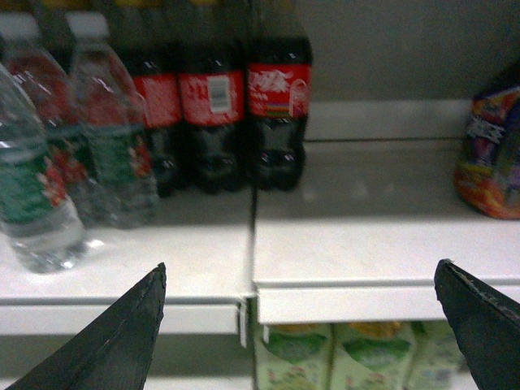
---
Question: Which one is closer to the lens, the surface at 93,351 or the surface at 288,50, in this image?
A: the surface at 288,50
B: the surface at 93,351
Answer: B

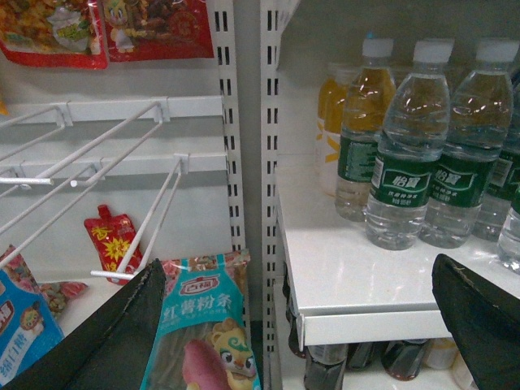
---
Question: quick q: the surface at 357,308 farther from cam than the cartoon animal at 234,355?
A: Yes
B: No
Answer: B

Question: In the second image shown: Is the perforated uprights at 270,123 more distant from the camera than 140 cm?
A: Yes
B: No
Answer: B

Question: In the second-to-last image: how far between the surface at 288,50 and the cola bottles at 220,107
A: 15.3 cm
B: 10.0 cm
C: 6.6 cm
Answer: B

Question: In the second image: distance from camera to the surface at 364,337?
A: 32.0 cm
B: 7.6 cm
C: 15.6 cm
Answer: A

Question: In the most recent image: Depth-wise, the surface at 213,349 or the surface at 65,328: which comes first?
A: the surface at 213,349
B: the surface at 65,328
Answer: A

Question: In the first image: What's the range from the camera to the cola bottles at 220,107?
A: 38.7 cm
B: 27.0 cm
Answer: A

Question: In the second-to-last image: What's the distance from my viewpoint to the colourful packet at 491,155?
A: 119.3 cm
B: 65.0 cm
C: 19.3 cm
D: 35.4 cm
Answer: D

